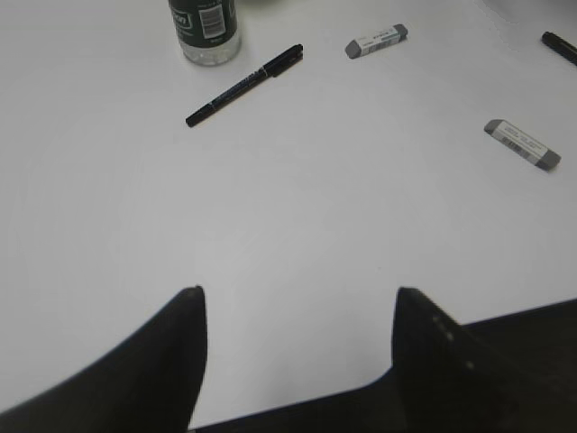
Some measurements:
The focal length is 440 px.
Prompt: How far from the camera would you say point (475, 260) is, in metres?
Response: 0.351 m

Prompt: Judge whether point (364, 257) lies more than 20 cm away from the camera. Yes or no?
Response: yes

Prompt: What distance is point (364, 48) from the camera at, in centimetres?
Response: 44.5 cm

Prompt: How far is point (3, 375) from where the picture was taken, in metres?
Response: 0.312 m

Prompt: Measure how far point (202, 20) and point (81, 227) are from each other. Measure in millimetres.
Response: 204 mm

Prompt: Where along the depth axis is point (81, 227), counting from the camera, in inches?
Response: 14.3 in

